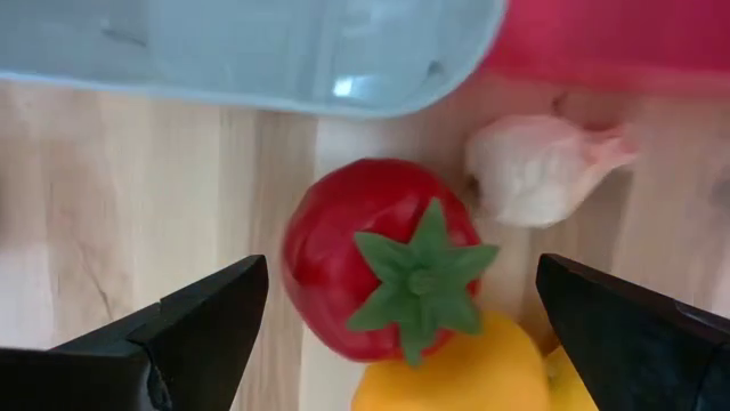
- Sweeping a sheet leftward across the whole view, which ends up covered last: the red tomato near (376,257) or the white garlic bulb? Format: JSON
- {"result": "the red tomato"}
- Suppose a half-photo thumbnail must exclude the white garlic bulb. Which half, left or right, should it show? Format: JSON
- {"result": "left"}
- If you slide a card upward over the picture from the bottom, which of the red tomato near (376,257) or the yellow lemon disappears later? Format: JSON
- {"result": "the red tomato"}
